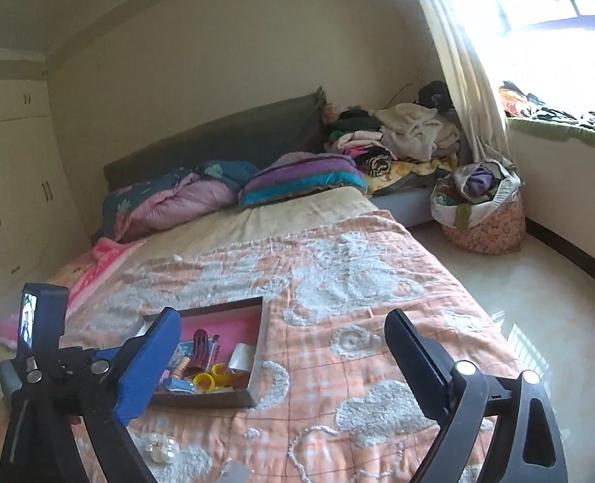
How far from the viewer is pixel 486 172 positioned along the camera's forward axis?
1.16 meters

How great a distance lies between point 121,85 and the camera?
1.90 m

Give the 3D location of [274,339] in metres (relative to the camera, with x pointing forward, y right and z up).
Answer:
(0.426, -0.037, -0.166)

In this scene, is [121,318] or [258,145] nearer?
[121,318]

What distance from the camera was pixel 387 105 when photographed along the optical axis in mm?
2038

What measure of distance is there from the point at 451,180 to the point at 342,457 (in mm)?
1542

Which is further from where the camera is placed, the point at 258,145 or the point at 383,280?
the point at 258,145

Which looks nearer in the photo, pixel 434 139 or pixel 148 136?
pixel 434 139

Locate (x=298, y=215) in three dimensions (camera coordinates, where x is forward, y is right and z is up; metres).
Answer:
(1.040, 0.003, 0.101)

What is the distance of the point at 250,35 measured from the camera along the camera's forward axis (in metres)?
1.85

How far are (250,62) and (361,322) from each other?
237.0cm

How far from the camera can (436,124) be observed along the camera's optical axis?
147.4cm

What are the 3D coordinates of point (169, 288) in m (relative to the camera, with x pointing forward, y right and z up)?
(0.690, -0.362, -0.137)

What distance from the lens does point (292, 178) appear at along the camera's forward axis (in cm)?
128.2

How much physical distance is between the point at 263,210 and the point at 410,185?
0.97 meters

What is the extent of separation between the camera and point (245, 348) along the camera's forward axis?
0.39 meters

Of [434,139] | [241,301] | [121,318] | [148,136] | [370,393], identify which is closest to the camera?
[370,393]

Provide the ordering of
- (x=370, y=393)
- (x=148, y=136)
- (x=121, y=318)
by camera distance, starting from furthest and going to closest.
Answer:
(x=148, y=136), (x=121, y=318), (x=370, y=393)

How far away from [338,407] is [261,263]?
1.597ft

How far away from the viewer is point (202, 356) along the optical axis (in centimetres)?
40.7

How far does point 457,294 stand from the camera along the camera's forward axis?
401 millimetres

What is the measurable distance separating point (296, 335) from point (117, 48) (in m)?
3.13

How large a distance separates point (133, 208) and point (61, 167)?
6.650ft
